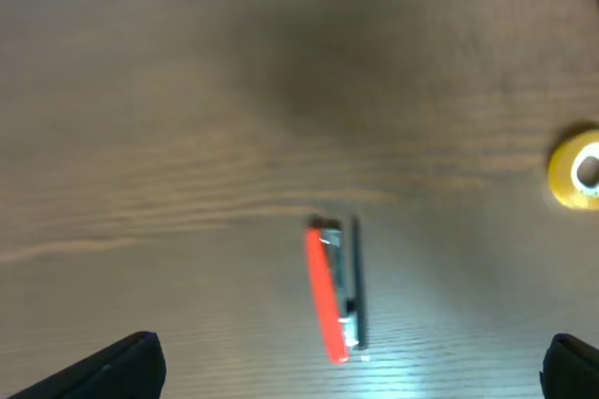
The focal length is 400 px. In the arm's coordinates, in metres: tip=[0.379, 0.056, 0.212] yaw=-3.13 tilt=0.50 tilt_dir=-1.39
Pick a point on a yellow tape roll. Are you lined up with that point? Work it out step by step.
Yellow tape roll: pixel (598, 145)
Going straight down, the gripper lands at: (373, 266)
Gap right in the image ≈ 0.162 m
Gap up in the image ≈ 0.091 m
Image right, in the arm's axes = (cos(yaw), sin(yaw)) = (cos(-3.13), sin(-3.13)) = (-1.000, -0.012)
Image up, in the arm's axes = (-sin(yaw), cos(yaw)) = (0.012, -1.000)
Move = gap right * image right + gap up * image up = 0.162 * (-1.000, -0.012) + 0.091 * (0.012, -1.000) = (-0.161, -0.093) m
Goal = tip + move = (0.379, 0.056) + (-0.161, -0.093) = (0.218, -0.037) m
Distance to move = sqrt((-0.161)^2 + (-0.093)^2) = 0.186 m
Lined up (within 0.02 m)? 0.186 >= 0.02, so no
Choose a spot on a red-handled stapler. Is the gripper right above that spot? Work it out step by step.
Red-handled stapler: pixel (339, 305)
Going straight down, the gripper lands at: (373, 266)
Gap right in the image ≈ -0.024 m
Gap up in the image ≈ -0.029 m
Image right, in the arm's axes = (cos(yaw), sin(yaw)) = (cos(-3.13), sin(-3.13)) = (-1.000, -0.012)
Image up, in the arm's axes = (-sin(yaw), cos(yaw)) = (0.012, -1.000)
Move = gap right * image right + gap up * image up = -0.024 * (-1.000, -0.012) + (-0.029) * (0.012, -1.000) = (0.024, 0.029) m
Goal = tip + move = (0.379, 0.056) + (0.024, 0.029) = (0.403, 0.085) m
Distance to move = sqrt(0.024^2 + 0.029^2) = 0.038 m
Lined up (within 0.02 m)? 0.038 >= 0.02, so no
